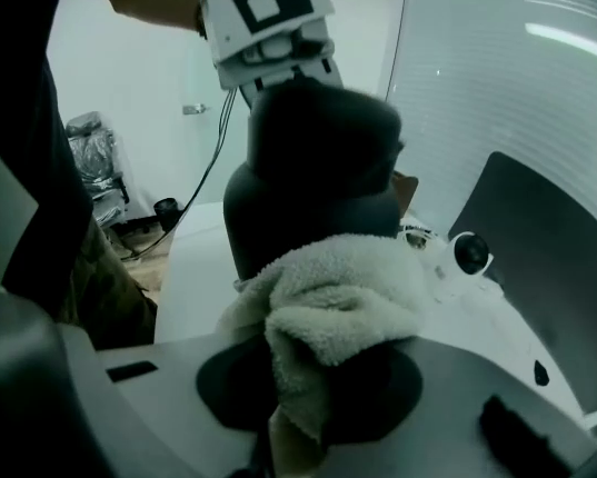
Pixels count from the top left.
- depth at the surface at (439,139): 31 cm
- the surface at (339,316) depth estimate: 7 cm
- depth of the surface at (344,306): 7 cm
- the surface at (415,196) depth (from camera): 43 cm
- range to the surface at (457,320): 18 cm
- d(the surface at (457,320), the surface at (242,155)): 170 cm
